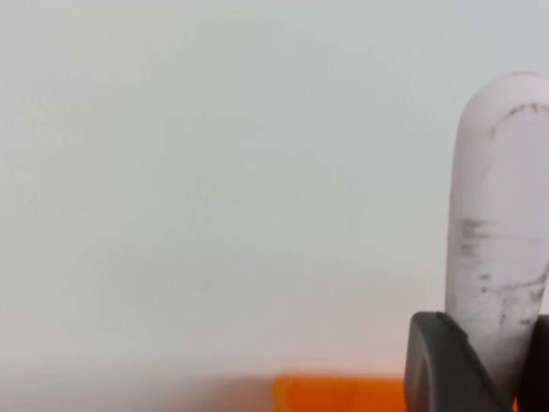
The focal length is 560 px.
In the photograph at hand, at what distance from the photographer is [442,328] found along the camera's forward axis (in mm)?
103

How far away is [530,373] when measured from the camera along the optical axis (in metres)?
0.109

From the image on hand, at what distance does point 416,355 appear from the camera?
108mm

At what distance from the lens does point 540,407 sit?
105 millimetres

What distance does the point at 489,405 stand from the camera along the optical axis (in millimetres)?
78

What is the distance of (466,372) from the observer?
8.7cm

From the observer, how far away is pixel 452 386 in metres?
0.083

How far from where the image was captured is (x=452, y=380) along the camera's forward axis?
8.5 cm

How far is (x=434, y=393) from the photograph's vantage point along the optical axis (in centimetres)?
8.1
